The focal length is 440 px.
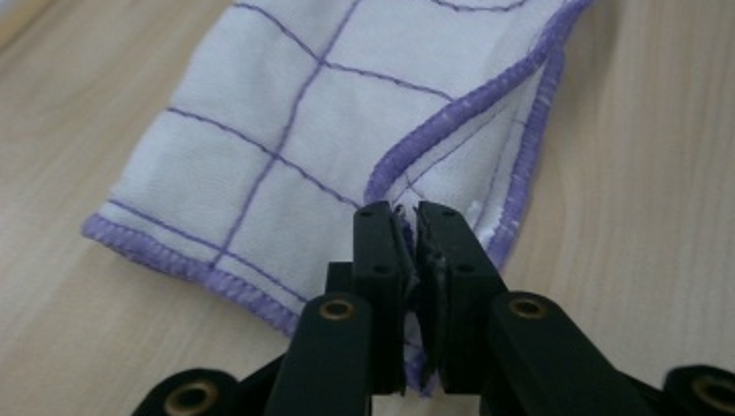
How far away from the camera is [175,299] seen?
13.3 centimetres

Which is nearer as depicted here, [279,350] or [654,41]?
[279,350]

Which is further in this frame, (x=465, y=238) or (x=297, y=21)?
(x=297, y=21)

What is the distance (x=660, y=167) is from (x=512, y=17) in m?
0.077

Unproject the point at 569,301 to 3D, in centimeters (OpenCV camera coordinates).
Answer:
(5.4, 2.5, 11.7)

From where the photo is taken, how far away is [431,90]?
157mm

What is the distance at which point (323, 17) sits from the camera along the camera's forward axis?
0.177 meters

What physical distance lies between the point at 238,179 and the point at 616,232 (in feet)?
0.379

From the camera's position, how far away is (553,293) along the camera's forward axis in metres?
0.119

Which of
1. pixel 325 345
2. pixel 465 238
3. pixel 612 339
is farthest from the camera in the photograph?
pixel 612 339

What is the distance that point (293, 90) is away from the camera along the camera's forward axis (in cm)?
16.2

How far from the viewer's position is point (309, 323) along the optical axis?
0.213ft

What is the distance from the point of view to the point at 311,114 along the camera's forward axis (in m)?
0.159

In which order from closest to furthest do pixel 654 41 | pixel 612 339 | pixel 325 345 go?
pixel 325 345
pixel 612 339
pixel 654 41

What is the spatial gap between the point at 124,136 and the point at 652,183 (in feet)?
0.602

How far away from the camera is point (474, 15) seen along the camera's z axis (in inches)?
6.72

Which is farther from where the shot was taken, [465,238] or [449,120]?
[449,120]

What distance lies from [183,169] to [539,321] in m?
0.120

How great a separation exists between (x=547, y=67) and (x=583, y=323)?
0.087 metres

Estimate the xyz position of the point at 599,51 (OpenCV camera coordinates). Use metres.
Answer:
(0.083, -0.056, 0.156)

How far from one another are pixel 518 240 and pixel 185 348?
0.100 metres

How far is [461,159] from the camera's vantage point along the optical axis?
0.405 feet

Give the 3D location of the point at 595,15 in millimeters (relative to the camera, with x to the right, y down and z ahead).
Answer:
(87, -73, 165)
